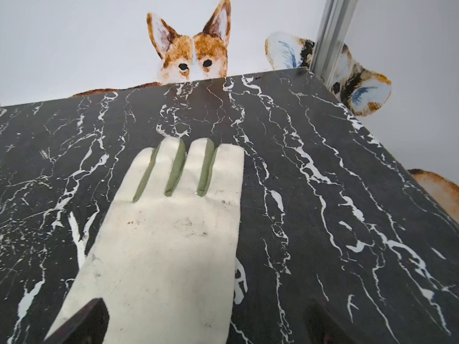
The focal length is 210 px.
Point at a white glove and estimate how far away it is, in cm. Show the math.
Pixel: (159, 266)
Opposite edges: (90, 251), (234, 263)
Apparent size = sqrt((234 - 90)^2 + (263 - 251)^2) = 144 px
Real size ≈ 12.8 cm
Depth = focal length * real size / apparent size = 210 * 12.8 / 144 = 18.7 cm
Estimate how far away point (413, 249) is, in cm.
17.3
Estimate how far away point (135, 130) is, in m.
0.309
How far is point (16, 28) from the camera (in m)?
0.336
